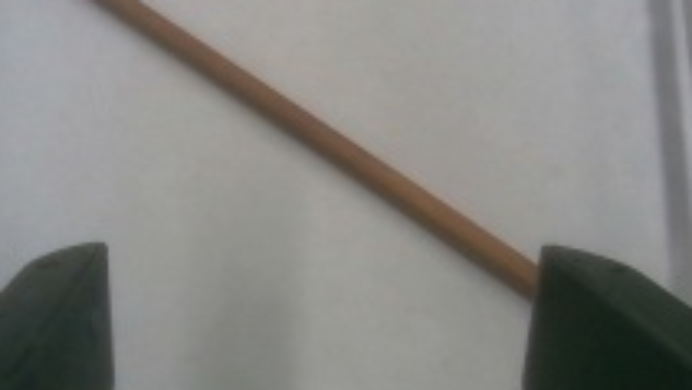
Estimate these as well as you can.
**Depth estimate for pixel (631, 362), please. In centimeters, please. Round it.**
Roughly 8cm.

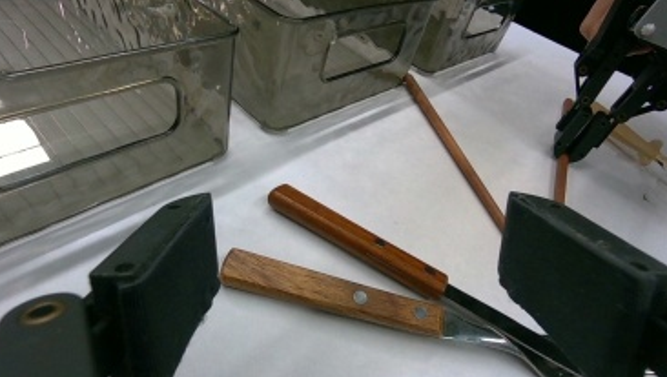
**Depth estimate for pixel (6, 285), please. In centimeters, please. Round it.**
Roughly 15cm.

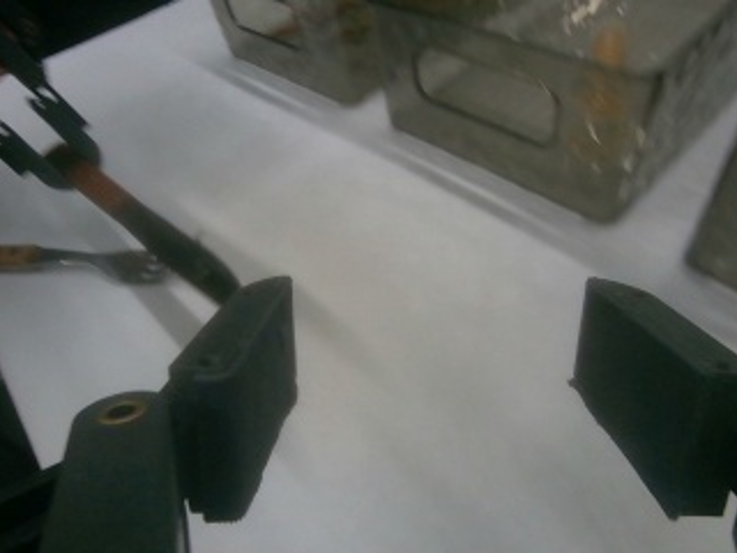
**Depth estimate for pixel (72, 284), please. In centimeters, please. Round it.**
Roughly 27cm.

